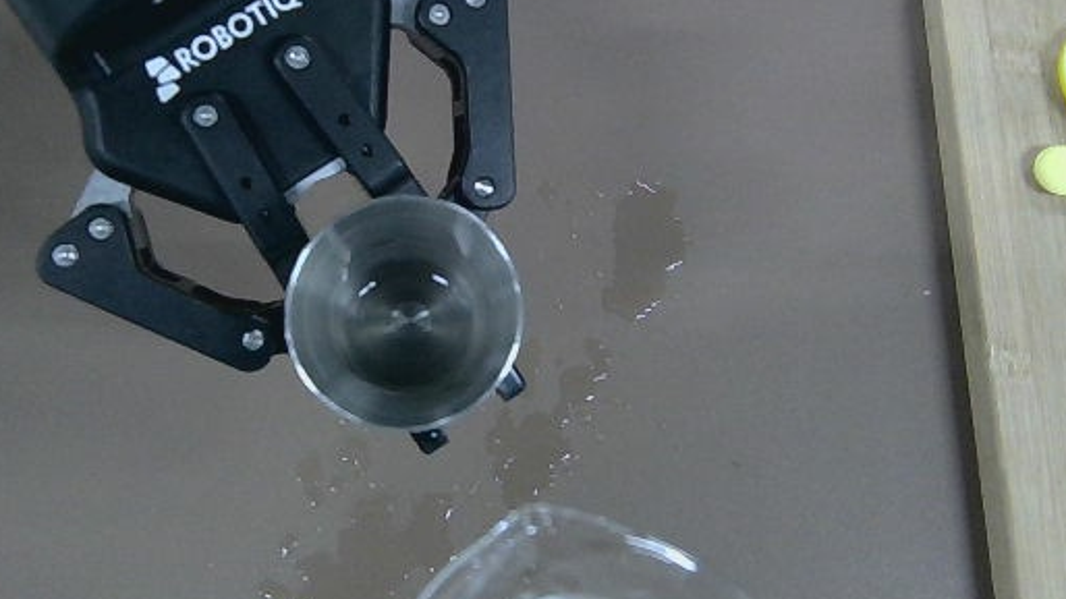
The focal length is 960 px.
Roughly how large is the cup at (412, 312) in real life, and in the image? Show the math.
Actual span ≈ 4.7 cm
Edges: (287, 312), (521, 312)
Span in pixels = 521 − 287 = 234 px
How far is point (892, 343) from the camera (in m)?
0.407
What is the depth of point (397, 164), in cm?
23.2
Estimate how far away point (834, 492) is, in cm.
39.0
